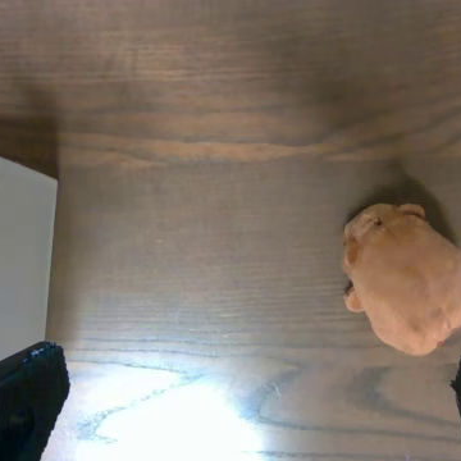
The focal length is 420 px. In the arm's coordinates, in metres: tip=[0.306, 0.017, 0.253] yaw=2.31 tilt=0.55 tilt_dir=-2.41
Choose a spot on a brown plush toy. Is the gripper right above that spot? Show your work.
Brown plush toy: at (407, 269)
Going straight down, the gripper lands at: (257, 306)
Offset right in the picture ≈ 0.103 m
Offset up in the picture ≈ 0.031 m
Picture right, in the arm's axes = (cos(yaw), sin(yaw)) = (cos(2.31), sin(2.31)) = (-0.674, 0.739)
Picture up, in the arm's axes = (-sin(yaw), cos(yaw)) = (-0.739, -0.674)
Move = offset right · picture right + offset up · picture up = 0.103 · (-0.674, 0.739) + 0.031 · (-0.739, -0.674) = (-0.092, 0.055) m
Target = tip + move = (0.306, 0.017) + (-0.092, 0.055) = (0.214, 0.072) m
Length of the move = √((-0.092)² + 0.055²) = 0.107 m
Lined up (within 0.02 m)? 0.107 ≥ 0.02, so no
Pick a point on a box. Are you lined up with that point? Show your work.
Box: at (14, 191)
Going straight down, the gripper lands at: (257, 306)
Offset right in the picture ≈ -0.177 m
Offset up in the picture ≈ 0.085 m
Picture right, in the arm's axes = (cos(yaw), sin(yaw)) = (cos(2.31), sin(2.31)) = (-0.674, 0.739)
Picture up, in the arm's axes = (-sin(yaw), cos(yaw)) = (-0.739, -0.674)
Move = offset right · picture right + offset up · picture up = -0.177 · (-0.674, 0.739) + 0.085 · (-0.739, -0.674) = (0.056, -0.188) m
Target = tip + move = (0.306, 0.017) + (0.056, -0.188) = (0.362, -0.171) m
Length of the move = √(0.056² + (-0.188)²) = 0.196 m
Lined up (within 0.02 m)? 0.196 ≥ 0.02, so no
